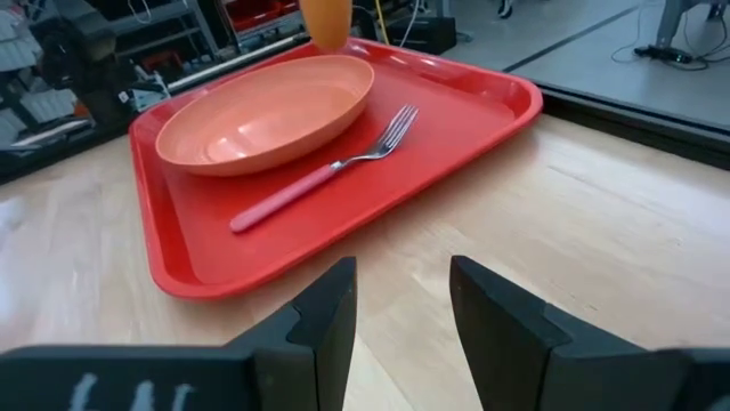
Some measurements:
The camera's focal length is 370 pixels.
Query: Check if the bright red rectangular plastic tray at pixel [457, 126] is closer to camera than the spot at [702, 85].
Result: yep
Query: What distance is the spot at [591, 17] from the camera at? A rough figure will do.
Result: Maybe 2783 mm.
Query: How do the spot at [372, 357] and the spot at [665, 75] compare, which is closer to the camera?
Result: The closer one is the spot at [372, 357].
